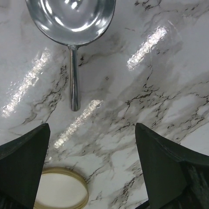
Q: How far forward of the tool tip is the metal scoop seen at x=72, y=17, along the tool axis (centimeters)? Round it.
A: Around 5cm.
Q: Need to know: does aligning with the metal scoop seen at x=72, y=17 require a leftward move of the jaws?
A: Yes.
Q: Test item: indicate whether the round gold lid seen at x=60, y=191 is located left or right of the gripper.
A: Left.
